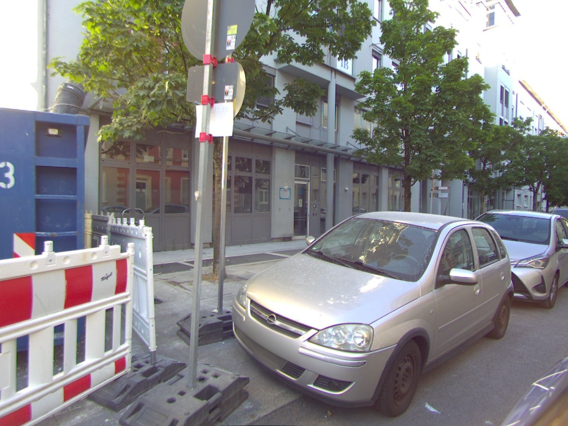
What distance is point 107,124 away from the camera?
5375mm

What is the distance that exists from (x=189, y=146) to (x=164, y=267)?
4.42m

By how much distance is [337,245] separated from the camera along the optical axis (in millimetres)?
3781

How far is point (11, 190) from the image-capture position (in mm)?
2693

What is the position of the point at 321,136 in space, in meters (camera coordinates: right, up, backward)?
(1.56, 3.13, -15.01)

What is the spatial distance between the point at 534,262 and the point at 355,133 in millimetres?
7408

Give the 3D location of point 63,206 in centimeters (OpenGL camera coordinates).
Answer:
(-196, 6, -301)

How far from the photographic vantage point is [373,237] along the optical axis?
146 inches

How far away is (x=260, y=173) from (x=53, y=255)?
984 cm

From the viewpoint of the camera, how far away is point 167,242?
32.9ft

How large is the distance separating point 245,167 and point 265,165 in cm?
119

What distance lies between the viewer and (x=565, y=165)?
24851 millimetres

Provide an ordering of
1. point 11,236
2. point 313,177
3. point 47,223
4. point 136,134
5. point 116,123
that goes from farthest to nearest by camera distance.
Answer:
1. point 313,177
2. point 136,134
3. point 116,123
4. point 47,223
5. point 11,236

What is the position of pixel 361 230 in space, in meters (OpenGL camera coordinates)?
(0.83, -0.18, -3.86)

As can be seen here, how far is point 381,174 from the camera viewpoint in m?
18.7

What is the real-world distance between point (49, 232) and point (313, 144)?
10604 mm

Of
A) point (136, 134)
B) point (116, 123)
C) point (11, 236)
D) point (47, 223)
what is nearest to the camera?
point (11, 236)

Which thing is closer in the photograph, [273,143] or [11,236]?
[11,236]

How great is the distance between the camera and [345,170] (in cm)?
1613

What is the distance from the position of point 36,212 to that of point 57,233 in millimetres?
237

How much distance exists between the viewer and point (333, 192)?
17043mm

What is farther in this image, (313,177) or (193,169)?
(313,177)
